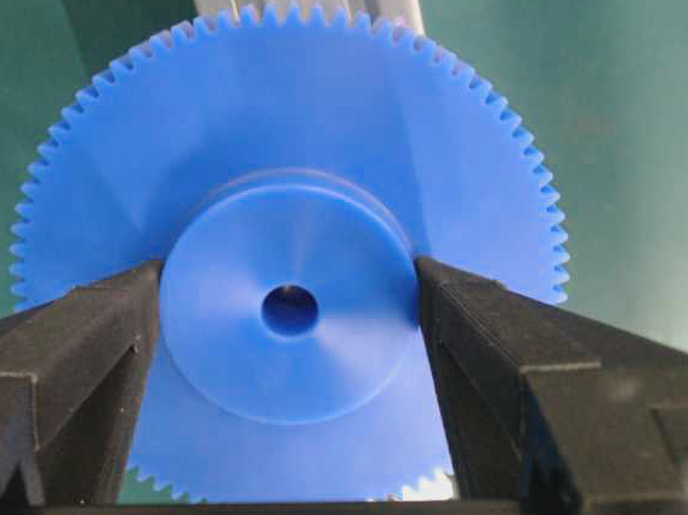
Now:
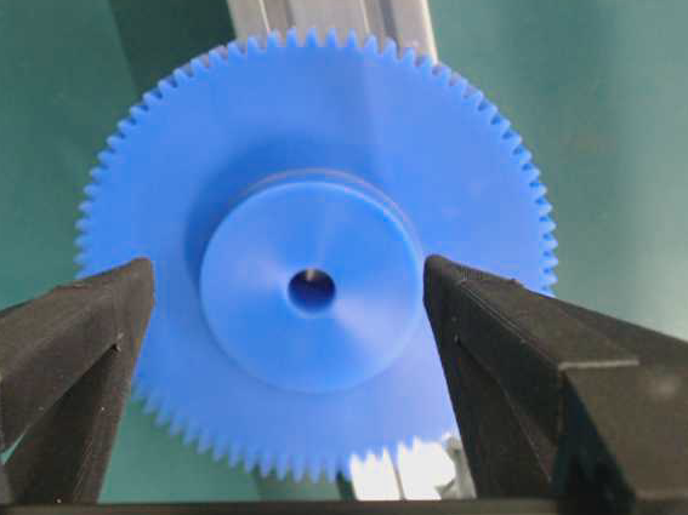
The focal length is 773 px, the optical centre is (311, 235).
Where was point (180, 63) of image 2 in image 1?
[135, 43]
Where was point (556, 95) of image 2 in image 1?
[556, 79]
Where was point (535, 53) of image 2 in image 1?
[534, 33]
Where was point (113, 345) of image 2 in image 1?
on the gripper
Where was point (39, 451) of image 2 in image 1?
on the gripper
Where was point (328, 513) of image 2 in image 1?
on the gripper
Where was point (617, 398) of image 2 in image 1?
on the gripper
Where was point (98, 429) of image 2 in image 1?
on the gripper
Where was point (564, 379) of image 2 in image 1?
on the gripper
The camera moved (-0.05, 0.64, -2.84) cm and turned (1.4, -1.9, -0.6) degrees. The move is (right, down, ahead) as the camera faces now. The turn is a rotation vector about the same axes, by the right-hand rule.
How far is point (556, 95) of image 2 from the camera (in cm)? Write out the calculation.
In image 1: (556, 79)
Lens distortion: small
With the camera's turn undone = (556, 79) rotated by (-1.4, 1.9, 0.6) degrees = (585, 100)
Parallax in x = 585 − 556 = 29 px
Pixels from centre = 585 − 311 = 274 px
Depth = (focal length × move right − pixels from centre × move ahead) / parallax = (773 × (-0.05) − 274 × (-2.84)) / 29 = (-38.65 − (-778.16)) / 29 = 739.51 / 29 = 25.5 cm
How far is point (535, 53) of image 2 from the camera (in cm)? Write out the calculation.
In image 1: (534, 33)
Lens distortion: small
With the camera's turn undone = (534, 33) rotated by (-1.4, 1.9, 0.6) degrees = (563, 54)
Parallax in x = 563 − 535 = 28 px
Pixels from centre = 563 − 311 = 252 px
Depth = (focal length × move right − pixels from centre × move ahead) / parallax = (773 × (-0.05) − 252 × (-2.84)) / 28 = (-38.65 − (-715.68)) / 28 = 677.03 / 28 = 24.2 cm
